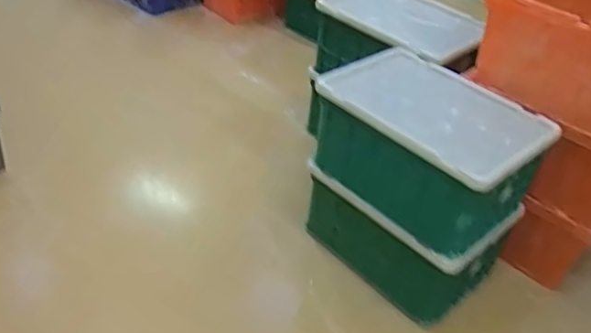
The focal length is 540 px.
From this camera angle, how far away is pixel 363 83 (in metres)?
1.739

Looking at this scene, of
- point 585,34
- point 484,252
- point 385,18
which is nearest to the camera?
point 585,34

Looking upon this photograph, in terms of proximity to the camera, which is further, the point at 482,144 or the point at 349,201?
the point at 349,201

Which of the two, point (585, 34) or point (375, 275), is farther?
point (375, 275)

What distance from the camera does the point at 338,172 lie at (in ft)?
5.964

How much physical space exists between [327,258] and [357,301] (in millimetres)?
183

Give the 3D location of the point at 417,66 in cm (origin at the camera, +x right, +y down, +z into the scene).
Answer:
(41.6, -34.1, 186.0)

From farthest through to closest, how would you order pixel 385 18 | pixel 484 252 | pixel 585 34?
pixel 385 18 > pixel 484 252 > pixel 585 34

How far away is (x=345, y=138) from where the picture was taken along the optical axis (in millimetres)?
1750

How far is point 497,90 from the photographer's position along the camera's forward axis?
5.665 ft

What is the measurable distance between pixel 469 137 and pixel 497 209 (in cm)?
23.8

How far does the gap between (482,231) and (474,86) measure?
47.4 cm

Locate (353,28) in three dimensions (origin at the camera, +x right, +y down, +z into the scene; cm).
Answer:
(24.1, -57.0, 225.9)

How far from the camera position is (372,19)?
2339 millimetres

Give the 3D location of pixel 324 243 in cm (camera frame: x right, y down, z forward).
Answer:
(10.5, 28.0, 197.3)

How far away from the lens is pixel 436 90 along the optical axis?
175.2cm

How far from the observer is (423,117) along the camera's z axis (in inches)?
64.02

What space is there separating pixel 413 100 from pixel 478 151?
0.946 feet

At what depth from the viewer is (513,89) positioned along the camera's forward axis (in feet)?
5.545

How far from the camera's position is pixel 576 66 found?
1.541 meters

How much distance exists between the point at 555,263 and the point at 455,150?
0.719 m

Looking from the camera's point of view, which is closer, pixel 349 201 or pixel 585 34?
pixel 585 34

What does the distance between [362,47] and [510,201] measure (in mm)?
949
